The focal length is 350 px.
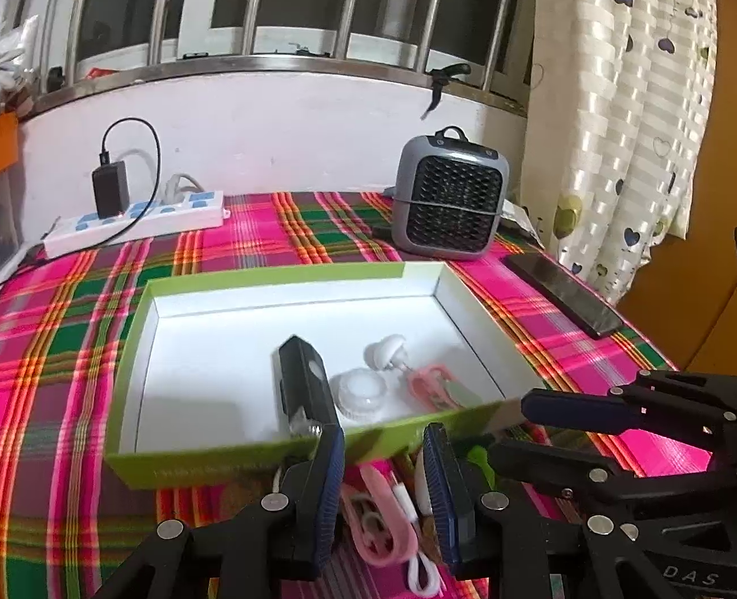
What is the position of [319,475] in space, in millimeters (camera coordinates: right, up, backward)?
(-13, -47, -85)

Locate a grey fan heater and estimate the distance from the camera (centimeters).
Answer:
[450,208], 35.4 centimeters

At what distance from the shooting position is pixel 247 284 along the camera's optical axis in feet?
0.831

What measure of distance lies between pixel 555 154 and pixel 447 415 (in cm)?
48.3

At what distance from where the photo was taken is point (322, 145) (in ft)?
1.687

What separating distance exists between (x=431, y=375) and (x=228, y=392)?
0.125m

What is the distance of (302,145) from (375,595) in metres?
0.547

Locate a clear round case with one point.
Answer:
(358, 393)

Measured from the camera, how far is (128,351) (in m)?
0.172

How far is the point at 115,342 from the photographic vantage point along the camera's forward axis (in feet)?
0.705

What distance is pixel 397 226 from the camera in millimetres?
372

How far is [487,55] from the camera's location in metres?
0.520

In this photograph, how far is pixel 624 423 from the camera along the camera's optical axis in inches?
4.85

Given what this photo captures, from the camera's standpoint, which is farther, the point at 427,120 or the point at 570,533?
the point at 427,120

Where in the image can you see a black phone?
(561, 293)

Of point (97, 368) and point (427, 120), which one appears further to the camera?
point (427, 120)

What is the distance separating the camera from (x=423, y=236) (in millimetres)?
368

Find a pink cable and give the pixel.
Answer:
[382,522]

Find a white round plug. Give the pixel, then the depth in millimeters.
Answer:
[387,351], 219 millimeters

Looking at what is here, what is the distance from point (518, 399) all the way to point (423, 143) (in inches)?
10.30

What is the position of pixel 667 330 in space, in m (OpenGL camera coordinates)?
(0.879, -0.057, -0.758)

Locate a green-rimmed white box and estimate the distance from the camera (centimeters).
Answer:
(245, 460), 13.8 centimeters

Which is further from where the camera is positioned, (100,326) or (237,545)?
(100,326)
